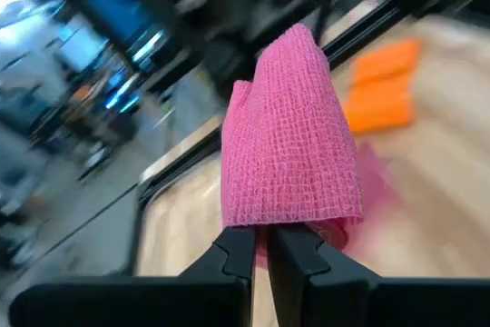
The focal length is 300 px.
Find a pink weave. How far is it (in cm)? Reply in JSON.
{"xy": [290, 183], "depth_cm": 9.2}
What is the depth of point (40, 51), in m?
4.10
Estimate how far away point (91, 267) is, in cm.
275.5
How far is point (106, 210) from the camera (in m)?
3.40
